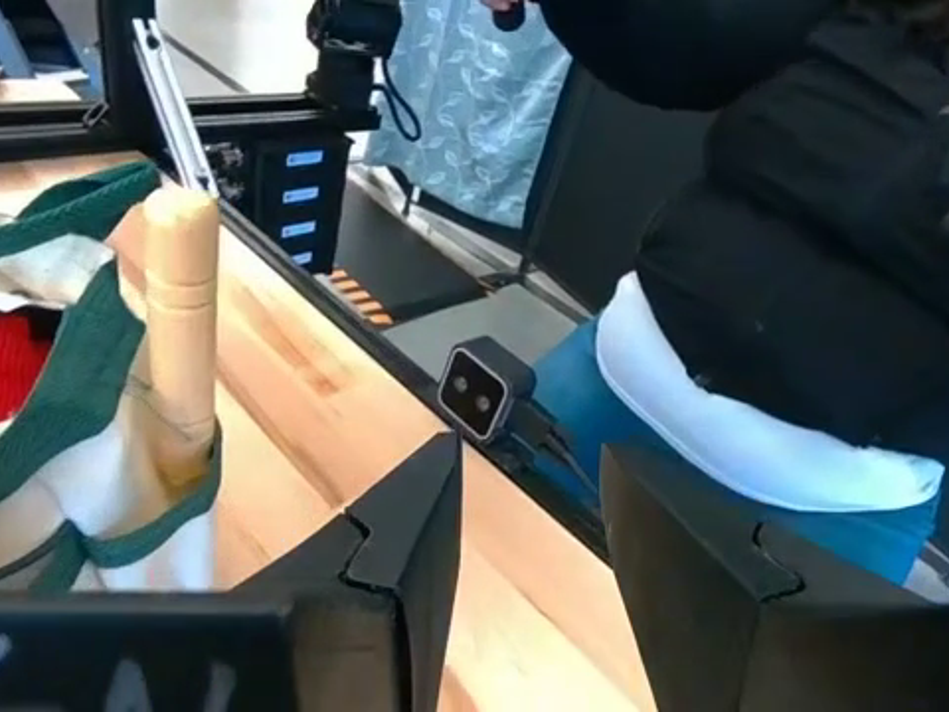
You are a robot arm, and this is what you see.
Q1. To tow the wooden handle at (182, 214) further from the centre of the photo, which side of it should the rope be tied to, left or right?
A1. left

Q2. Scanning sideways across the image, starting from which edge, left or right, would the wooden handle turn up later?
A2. right

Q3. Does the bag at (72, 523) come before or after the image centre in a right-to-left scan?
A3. after

